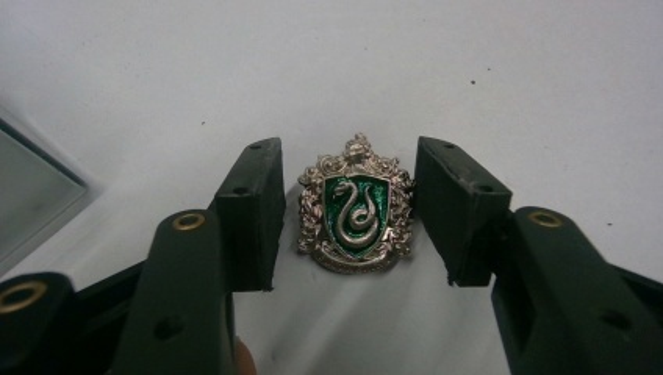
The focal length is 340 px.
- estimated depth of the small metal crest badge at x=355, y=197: 10 centimeters.
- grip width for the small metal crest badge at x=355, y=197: 3 centimeters.
